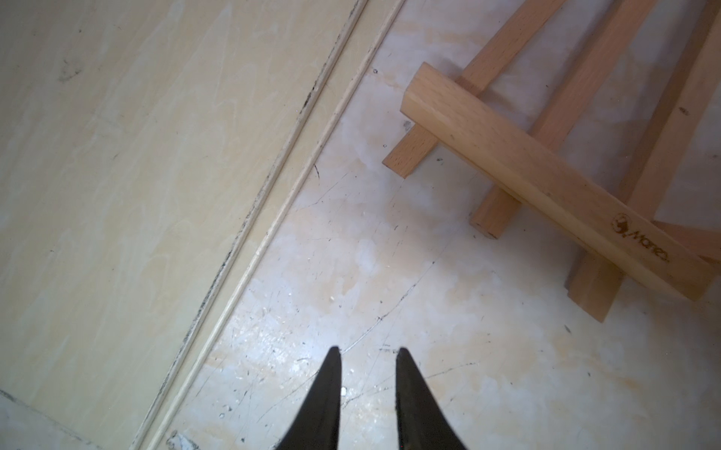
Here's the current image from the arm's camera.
Vertical misalignment, gripper frame, to the pale plywood board at (x=154, y=102): how much and which way? Use cm. Return JSON. Count up as positive. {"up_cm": 7.9}
Give me the depth of the pale plywood board at (x=154, y=102). Use cm. Return JSON. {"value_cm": 17.5}
how far left or right do the fingers have to go to be in line with the pale plywood board at (x=154, y=102)
Use cm. Return JSON. Positive means right. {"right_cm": -14.7}
